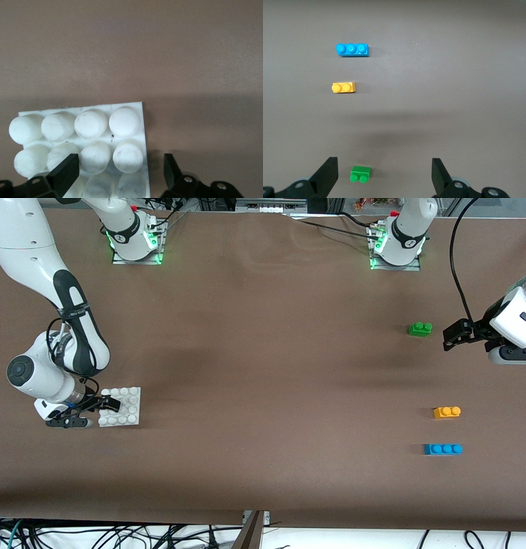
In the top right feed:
To bring the jaws onto the blue three-stud brick at [352, 49] vertically in the wrist view, the gripper should travel 19 centimeters up.
From the end effector fingertips to the green brick at [361, 174] it is 43 centimeters.
The side-to-side move that centers the gripper on the blue three-stud brick at [352, 49] is 12 centimeters to the left.
